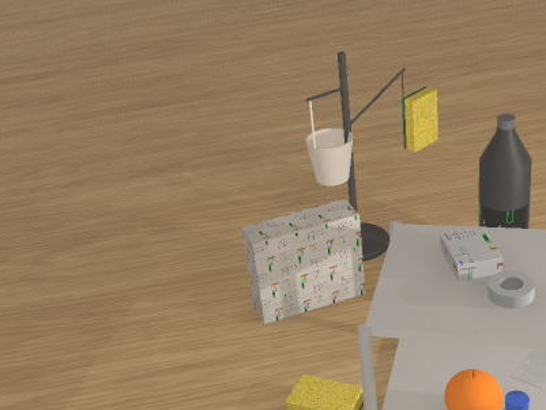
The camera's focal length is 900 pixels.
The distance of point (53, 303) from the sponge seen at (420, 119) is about 0.80 m.
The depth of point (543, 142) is 2.10 m.
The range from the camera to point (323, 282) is 1.61 m.
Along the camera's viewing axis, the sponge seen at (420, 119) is 1.77 m out.
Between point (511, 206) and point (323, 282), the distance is 0.35 m.
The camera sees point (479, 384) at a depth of 1.28 m.
